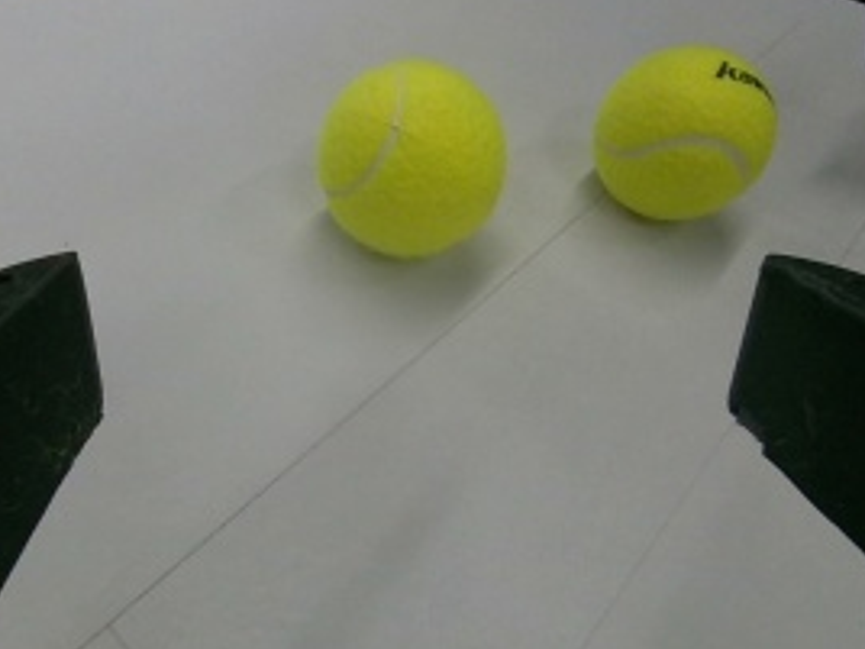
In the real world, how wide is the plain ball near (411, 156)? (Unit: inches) Roughly 2.4 in
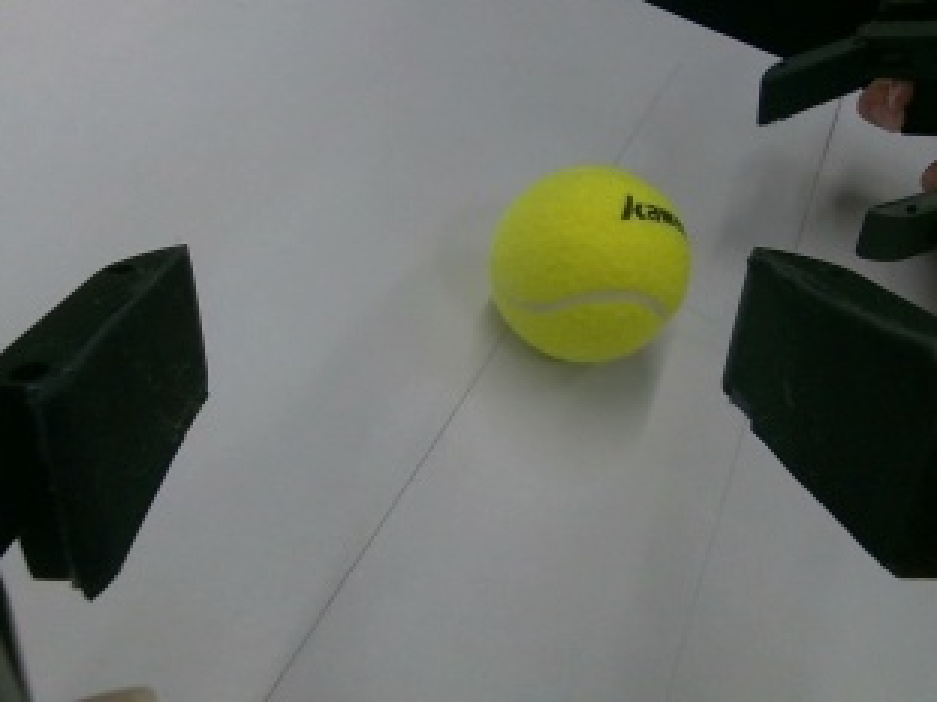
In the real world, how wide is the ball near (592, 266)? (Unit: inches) Roughly 2.5 in
